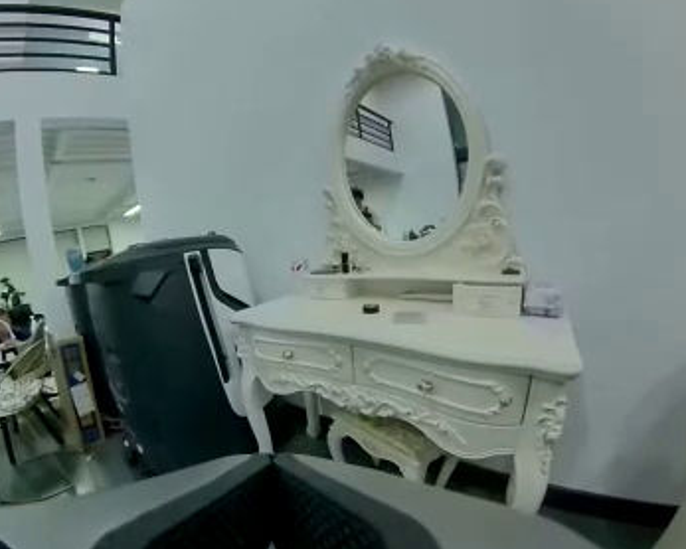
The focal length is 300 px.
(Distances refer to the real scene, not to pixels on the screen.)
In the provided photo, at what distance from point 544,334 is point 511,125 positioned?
1.908 feet

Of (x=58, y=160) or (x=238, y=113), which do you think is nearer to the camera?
(x=238, y=113)

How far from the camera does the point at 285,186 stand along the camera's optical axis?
1255mm

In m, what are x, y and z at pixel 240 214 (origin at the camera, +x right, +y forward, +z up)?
(-0.504, 1.435, 0.314)

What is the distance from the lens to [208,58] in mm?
1391

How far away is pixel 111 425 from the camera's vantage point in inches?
50.92

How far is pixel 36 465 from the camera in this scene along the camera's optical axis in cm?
90.5

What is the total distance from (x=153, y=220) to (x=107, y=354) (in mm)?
1469

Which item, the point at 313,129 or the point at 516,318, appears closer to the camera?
the point at 516,318

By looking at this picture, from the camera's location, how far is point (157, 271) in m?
0.910

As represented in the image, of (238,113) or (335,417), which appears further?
(238,113)

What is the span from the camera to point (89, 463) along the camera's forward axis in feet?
3.354

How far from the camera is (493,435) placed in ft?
1.835

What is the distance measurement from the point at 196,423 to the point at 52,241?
1.933m

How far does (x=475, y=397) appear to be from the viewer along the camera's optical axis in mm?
567

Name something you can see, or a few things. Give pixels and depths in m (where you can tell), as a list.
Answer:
- stool (392, 443): 0.791 m
- oval mirror (404, 153)

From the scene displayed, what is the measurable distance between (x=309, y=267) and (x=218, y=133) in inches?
36.27

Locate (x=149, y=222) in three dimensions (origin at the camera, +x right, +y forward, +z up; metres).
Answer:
(-1.524, 2.067, 0.466)
